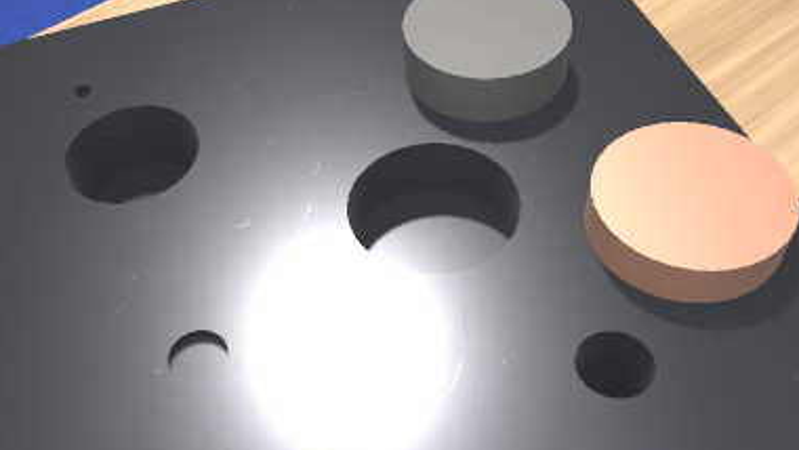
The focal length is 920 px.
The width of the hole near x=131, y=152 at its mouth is 4.0 centimetres.
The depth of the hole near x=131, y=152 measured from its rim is 2.5 centimetres.
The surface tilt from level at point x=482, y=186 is 90°.
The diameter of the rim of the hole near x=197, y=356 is 1.5 centimetres.
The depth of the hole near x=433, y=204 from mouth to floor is 2.0 centimetres.
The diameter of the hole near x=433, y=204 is 4.6 centimetres.
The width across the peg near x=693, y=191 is 4.9 centimetres.
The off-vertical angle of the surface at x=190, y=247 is 90°.
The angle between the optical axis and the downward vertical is 40°.
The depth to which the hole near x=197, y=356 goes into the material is 0.3 centimetres.
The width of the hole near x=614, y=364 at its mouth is 1.8 centimetres.
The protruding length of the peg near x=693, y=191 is 1.3 centimetres.
